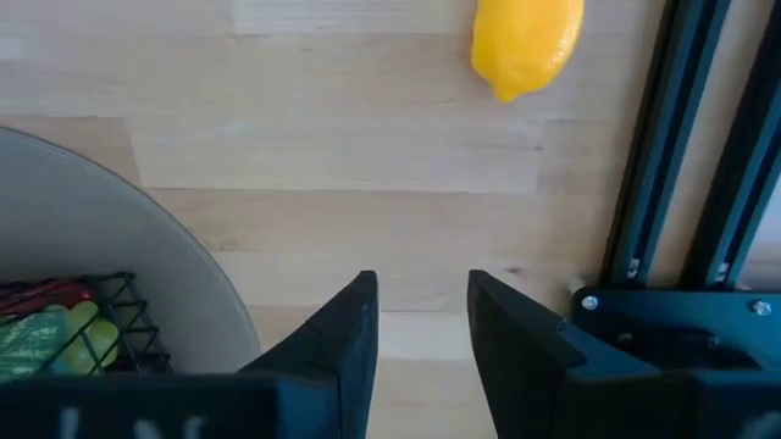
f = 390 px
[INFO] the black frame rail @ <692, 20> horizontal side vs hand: right
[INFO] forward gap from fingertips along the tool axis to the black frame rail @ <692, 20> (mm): 125
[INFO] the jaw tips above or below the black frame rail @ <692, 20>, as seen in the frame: below
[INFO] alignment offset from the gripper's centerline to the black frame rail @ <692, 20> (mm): right 145 / up 81
